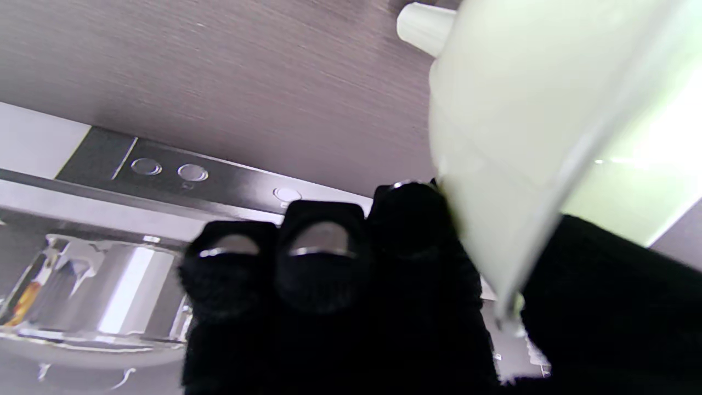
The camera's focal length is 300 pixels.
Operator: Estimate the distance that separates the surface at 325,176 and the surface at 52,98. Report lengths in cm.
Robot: 24.4
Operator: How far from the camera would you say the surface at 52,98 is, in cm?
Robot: 24.7
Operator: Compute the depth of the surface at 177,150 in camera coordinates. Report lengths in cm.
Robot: 30.7
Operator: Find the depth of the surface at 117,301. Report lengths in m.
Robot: 0.260
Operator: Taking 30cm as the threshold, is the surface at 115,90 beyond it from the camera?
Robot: no
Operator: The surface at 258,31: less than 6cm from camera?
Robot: no
